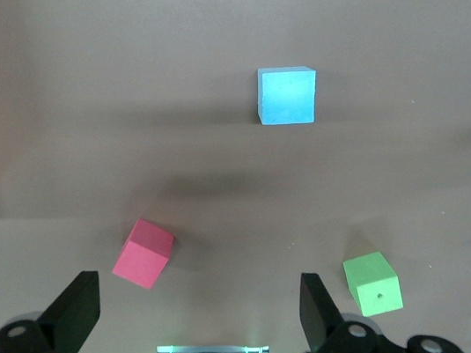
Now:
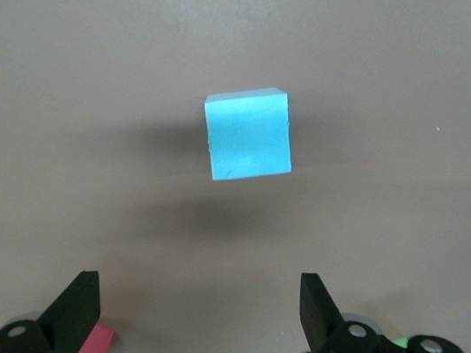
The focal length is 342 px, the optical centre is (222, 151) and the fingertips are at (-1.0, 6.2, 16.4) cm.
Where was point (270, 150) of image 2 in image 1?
[301, 107]
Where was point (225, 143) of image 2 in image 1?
[273, 101]
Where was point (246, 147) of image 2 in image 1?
[286, 104]
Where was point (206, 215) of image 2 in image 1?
[248, 153]
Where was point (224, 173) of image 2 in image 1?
[270, 120]
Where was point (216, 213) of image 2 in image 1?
[255, 152]
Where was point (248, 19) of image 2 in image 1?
[290, 18]
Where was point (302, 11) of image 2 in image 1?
[327, 14]
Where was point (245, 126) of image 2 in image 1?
[286, 90]
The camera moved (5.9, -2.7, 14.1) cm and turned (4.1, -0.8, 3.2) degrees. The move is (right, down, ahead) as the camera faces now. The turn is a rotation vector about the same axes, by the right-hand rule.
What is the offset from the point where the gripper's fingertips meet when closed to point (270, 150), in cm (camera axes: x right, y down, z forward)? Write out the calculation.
Same point in image 1: (301, 107)
Lens distortion: small
With the camera's turn undone = (301, 107) rotated by (-4.1, 0.8, -3.2) degrees = (304, 127)
Parallax in x = 304 − 270 = 34 px
Pixels from centre = 304 − 222 = 82 px
Depth = (focal length × move right − pixels from centre × move ahead) ÷ parallax = (342 × 5.9 − 82 × 14.1) ÷ 34 = (2017.8 − 1156.2) ÷ 34 = 861.6 ÷ 34 = 25.3 cm
Right of the camera = (x − centre x) × depth ÷ focal length = (270 − 222) × 25.3 ÷ 342 = 3.6 cm
Down from the camera = (y − centre y) × depth ÷ focal length = (150 − 151) × 25.3 ÷ 342 = -0.1 cm
Offset = (right, down, depth) − fingertips = (3.6, -0.1, 25.3) − (-1.0, 6.2, 16.4) = (4.6, -6.3, 8.9) cm
Between the fingers? no
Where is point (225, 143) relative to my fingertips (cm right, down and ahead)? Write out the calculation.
Same point in image 1: (273, 101)
Lens distortion: small
With the camera's turn undone = (273, 101) rotated by (-4.1, 0.8, -3.2) degrees = (275, 123)
Parallax in x = 275 − 225 = 50 px
Pixels from centre = 275 − 222 = 53 px
Depth = (focal length × move right − pixels from centre × move ahead) ÷ parallax = (342 × 5.9 − 53 × 14.1) ÷ 50 = (2017.8 − 747.3) ÷ 50 = 1270.5 ÷ 50 = 25.4 cm
Right of the camera = (x − centre x) × depth ÷ focal length = (225 − 222) × 25.4 ÷ 342 = 0.2 cm
Down from the camera = (y − centre y) × depth ÷ focal length = (143 − 151) × 25.4 ÷ 342 = -0.6 cm
Offset = (right, down, depth) − fingertips = (0.2, -0.6, 25.4) − (-1.0, 6.2, 16.4) = (1.2, -6.8, 9.0) cm
Between the fingers? no
